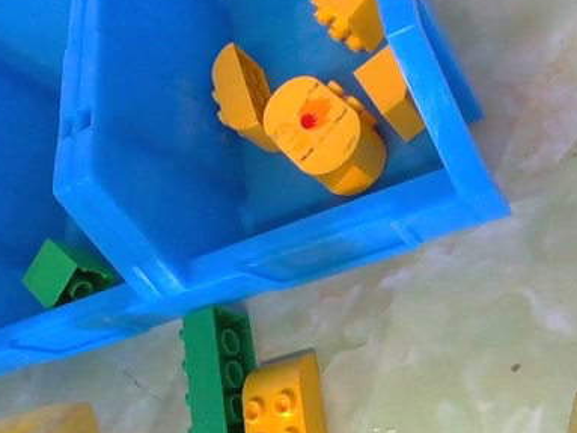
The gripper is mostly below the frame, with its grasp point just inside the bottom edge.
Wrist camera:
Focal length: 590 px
- Give me the in-plane correction for aiming the gripper at the yellow rounded brick seen at (288, 429). I need it in cm.
- Jog 1.6 centimetres to the left and 12.7 centimetres down.
- The yellow rounded brick seen at (288, 429) — how far ahead of the fingertips along the approach axis? I need it in cm.
- Approximately 11.9 centimetres.
- How far should the hand move laterally to line up with the green brick seen at (216, 373)? I need it in cm.
- Best guess: 5.1 centimetres to the left.
- Question for the scene: gripper goes 7 centimetres ahead in its facing direction — is the green brick seen at (216, 373) still beyond it? Yes or no?
- Yes
